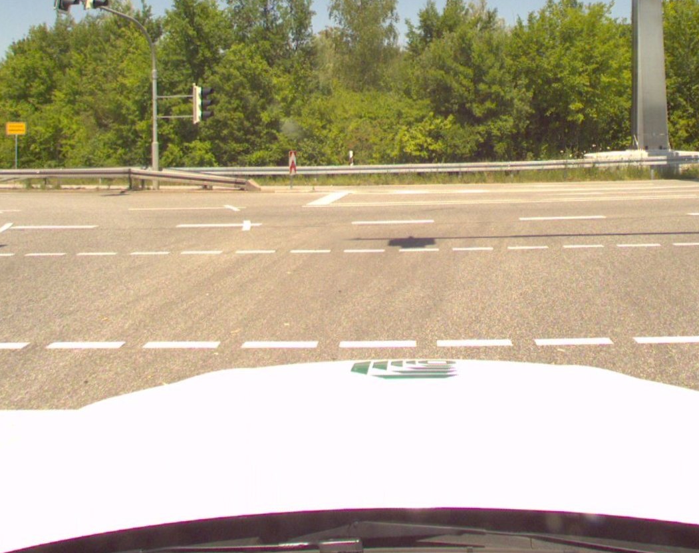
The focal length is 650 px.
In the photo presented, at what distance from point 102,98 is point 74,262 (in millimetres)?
26681

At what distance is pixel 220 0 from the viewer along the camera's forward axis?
34.6 metres

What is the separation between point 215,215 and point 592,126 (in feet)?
70.3

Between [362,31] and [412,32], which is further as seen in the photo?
[362,31]

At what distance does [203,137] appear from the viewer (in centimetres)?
2997

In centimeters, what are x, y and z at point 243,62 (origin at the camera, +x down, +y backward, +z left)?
(-956, -2872, 486)

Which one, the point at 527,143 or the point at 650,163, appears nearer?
the point at 650,163

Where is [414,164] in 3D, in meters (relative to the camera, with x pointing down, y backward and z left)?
(-4.26, -24.84, -2.56)

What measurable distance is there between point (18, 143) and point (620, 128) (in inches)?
1312

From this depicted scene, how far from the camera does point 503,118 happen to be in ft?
82.8

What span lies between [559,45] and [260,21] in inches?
711

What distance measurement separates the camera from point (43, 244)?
9.89 metres

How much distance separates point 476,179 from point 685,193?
9707 mm

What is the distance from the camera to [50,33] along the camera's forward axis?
4098 centimetres

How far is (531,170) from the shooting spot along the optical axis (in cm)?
2471

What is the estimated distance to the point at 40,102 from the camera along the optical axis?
40.0 m

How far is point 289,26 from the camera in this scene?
1249 inches

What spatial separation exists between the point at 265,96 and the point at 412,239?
22.0m

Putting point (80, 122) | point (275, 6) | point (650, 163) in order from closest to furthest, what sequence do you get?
point (650, 163), point (275, 6), point (80, 122)

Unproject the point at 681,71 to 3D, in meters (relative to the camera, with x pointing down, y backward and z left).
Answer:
(-9.74, -29.51, -16.46)

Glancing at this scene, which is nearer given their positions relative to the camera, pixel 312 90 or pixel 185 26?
pixel 185 26

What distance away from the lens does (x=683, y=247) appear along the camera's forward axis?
305 inches

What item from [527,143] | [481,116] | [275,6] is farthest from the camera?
[275,6]
